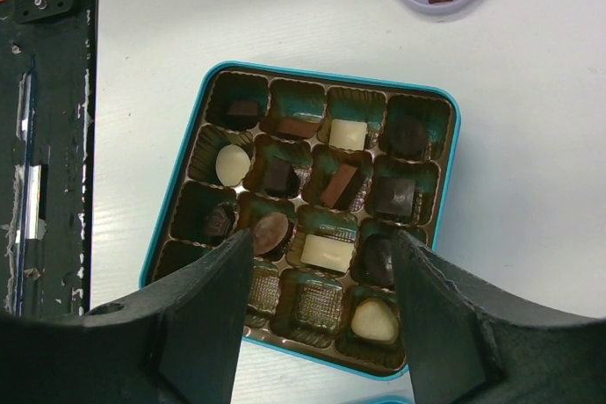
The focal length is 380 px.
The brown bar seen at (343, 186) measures 0.021 m across.
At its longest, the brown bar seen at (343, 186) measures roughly 0.032 m.
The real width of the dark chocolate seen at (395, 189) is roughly 0.026 m.
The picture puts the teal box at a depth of 0.271 m.
